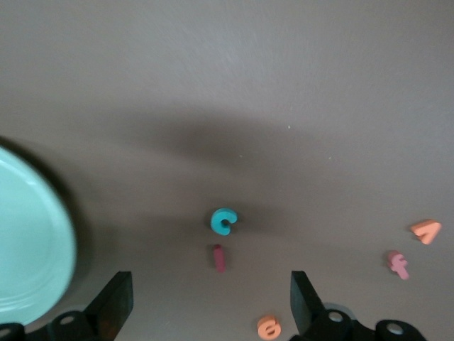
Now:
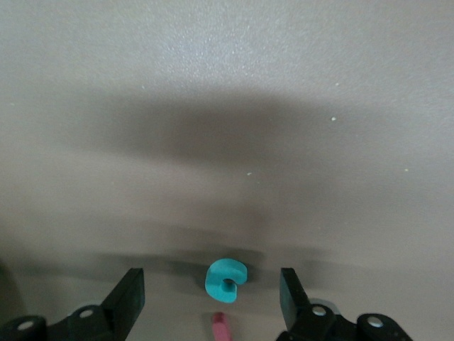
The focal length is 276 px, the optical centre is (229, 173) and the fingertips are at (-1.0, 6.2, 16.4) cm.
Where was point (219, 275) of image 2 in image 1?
[219, 217]
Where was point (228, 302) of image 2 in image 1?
[224, 234]
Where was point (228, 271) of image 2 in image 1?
[224, 214]
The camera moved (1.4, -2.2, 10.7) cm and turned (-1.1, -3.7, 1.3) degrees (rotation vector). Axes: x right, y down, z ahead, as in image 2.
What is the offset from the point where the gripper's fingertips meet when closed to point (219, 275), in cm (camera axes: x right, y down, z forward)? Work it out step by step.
Match in image 1: (219, 217)
Lens distortion: small
Corrected for the turn = (219, 217) rotated by (1.1, 3.7, -1.3) degrees = (238, 212)
Shift in y = 212 - 275 = -63 px
Pixels from centre = 212 - 173 = 39 px
Depth = (focal length * move down - pixels from centre * move ahead) / shift = (276 * (-2.2) - 39 * 10.7) / (-63) = (-607.2 - 417.3) / (-63) = -1024.5 / (-63) = 16.3 cm
Right of the camera = (x - centre x) * depth / focal length = (219 - 229) * 16.3 / 276 = -0.6 cm
Down from the camera = (y - centre y) * depth / focal length = (275 - 173) * 16.3 / 276 = 6.0 cm
From the fingertips = (right, down, depth) - fingertips = (-0.6, 6.0, 16.3) - (-1.0, 6.2, 16.4) = (0.4, -0.2, -0.1) cm
Between the fingers? yes
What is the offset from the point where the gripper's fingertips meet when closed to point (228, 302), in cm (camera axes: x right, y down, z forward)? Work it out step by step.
Match in image 1: (224, 234)
Lens distortion: small
Corrected for the turn = (224, 234) rotated by (1.1, 3.7, -1.3) degrees = (243, 228)
Shift in y = 228 - 302 = -74 px
Pixels from centre = 228 - 173 = 55 px
Depth = (focal length * move down - pixels from centre * move ahead) / shift = (276 * (-2.2) - 55 * 10.7) / (-74) = (-607.2 - 588.5) / (-74) = -1195.7 / (-74) = 16.2 cm
Right of the camera = (x - centre x) * depth / focal length = (228 - 229) * 16.2 / 276 = -0.1 cm
Down from the camera = (y - centre y) * depth / focal length = (302 - 173) * 16.2 / 276 = 7.6 cm
From the fingertips = (right, down, depth) - fingertips = (-0.1, 7.6, 16.2) - (-1.0, 6.2, 16.4) = (0.9, 1.4, -0.2) cm
Between the fingers? maybe
